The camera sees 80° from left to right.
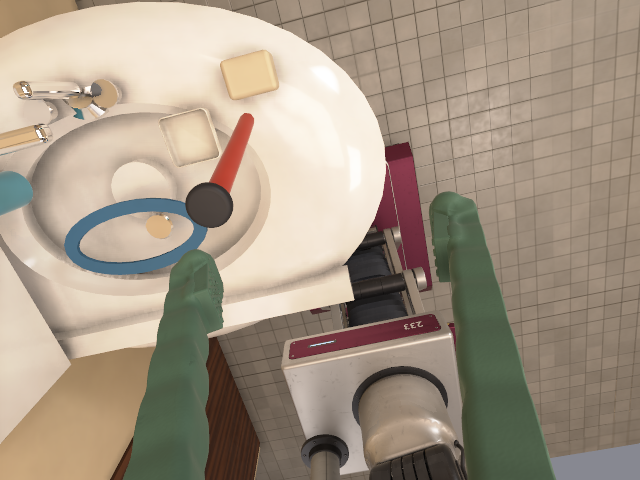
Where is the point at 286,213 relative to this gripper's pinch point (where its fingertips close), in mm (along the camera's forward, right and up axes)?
(556, -65, 53)

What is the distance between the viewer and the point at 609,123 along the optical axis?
4.991 feet

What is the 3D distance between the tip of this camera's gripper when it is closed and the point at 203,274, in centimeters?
5.4

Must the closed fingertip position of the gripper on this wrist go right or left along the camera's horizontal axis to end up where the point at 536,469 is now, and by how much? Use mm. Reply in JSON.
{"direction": "right", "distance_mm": 31}

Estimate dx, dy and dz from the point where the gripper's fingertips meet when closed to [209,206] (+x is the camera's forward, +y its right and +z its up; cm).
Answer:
(11.7, -8.6, 2.8)

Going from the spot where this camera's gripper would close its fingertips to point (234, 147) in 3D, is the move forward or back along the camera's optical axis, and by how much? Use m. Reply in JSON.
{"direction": "forward", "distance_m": 0.219}

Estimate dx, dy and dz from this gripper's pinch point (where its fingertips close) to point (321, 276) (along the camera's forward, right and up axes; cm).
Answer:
(59.6, 0.2, -7.2)

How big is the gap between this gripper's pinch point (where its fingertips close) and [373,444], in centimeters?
50.4

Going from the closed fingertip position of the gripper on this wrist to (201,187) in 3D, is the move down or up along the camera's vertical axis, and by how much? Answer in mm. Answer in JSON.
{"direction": "up", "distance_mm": 42}

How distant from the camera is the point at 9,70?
628 mm

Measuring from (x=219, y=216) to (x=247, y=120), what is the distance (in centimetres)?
22.7

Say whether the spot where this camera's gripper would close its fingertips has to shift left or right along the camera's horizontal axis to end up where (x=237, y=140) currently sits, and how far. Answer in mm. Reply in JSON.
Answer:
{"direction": "left", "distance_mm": 91}

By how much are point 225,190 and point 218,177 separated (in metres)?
0.039

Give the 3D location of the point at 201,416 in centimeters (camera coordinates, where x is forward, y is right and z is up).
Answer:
(9.2, -2.9, -4.3)

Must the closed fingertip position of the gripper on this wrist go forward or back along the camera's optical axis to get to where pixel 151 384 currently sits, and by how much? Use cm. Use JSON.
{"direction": "back", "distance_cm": 7.7}

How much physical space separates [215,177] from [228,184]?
1.2cm

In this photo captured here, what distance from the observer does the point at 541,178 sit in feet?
5.262

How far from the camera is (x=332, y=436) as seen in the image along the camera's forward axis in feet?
2.273

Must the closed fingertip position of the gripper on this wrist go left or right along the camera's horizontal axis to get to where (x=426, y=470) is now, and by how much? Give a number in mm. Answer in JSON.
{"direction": "right", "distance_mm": 135}

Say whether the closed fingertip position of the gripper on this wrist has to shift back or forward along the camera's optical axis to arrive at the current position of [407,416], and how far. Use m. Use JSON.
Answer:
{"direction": "forward", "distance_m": 0.392}
